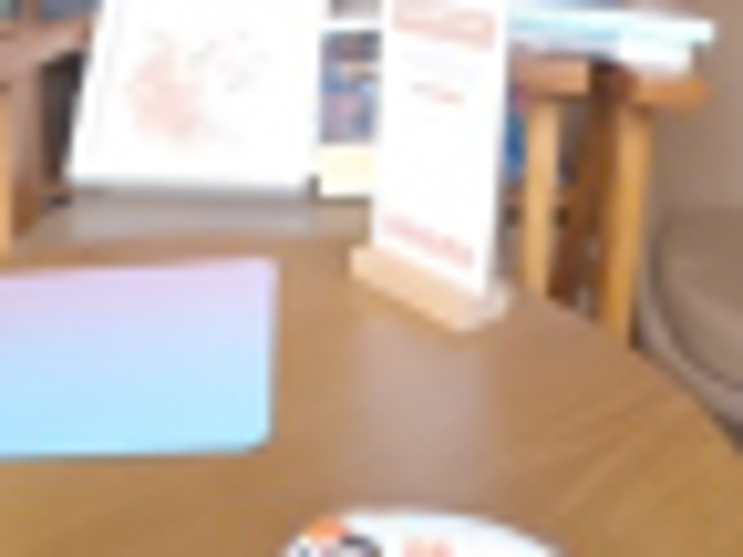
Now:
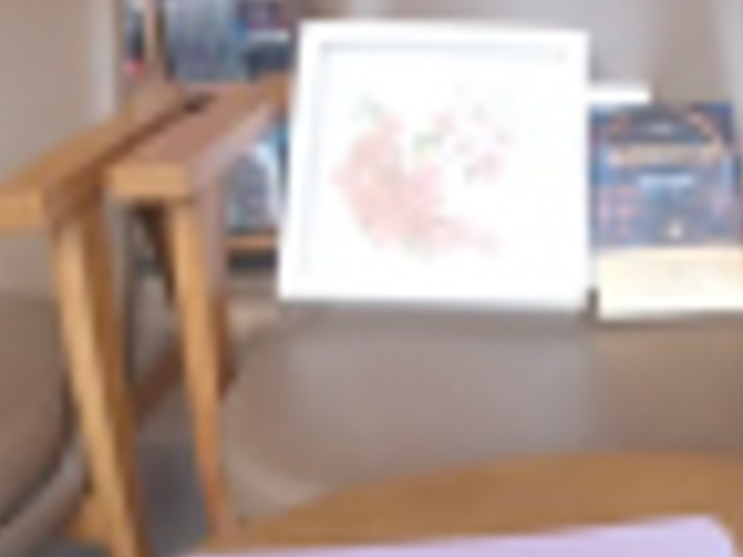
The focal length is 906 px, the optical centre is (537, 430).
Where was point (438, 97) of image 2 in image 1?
[210, 25]
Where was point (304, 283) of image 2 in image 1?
[89, 167]
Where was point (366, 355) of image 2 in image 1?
[122, 219]
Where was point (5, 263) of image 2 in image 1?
out of view
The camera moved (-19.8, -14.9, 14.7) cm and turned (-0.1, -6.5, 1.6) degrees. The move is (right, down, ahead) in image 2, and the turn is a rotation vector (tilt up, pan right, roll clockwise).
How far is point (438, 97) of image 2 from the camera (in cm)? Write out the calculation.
In image 1: (210, 25)
Lens distortion: too large to triangulate
Estimated depth: about 85.2 cm
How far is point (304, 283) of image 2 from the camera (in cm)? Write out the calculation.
In image 1: (89, 167)
Lens distortion: too large to triangulate
Estimated depth: about 82.4 cm
